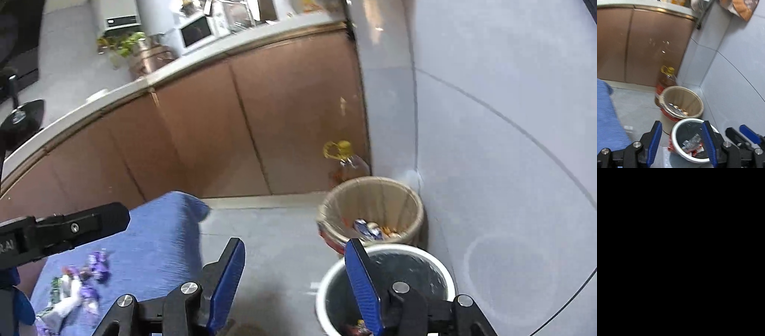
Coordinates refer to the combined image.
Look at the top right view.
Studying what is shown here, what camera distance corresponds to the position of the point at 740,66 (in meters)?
0.461

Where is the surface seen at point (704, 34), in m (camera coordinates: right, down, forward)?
(0.138, -0.295, 0.604)

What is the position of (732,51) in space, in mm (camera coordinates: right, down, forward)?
(273, -182, 534)

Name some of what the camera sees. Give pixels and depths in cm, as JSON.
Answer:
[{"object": "white-rimmed grey plastic bin", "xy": [679, 149], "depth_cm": 38.3}]

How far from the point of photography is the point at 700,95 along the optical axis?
794 millimetres

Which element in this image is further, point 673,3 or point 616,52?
point 673,3

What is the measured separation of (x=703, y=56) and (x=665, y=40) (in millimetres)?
306

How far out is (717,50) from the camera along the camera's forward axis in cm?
67.6

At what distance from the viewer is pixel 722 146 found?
0.068 meters

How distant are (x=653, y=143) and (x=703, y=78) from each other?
2.473 feet

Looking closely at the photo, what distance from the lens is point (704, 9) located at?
543 mm

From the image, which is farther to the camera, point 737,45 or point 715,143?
point 737,45

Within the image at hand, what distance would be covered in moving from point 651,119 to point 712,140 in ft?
2.679

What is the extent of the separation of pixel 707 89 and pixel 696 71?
0.141 metres

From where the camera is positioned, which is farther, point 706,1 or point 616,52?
point 616,52

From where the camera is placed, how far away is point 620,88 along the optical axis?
96.1 centimetres

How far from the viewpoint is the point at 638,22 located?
0.647m

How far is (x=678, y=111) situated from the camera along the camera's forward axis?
0.598 m
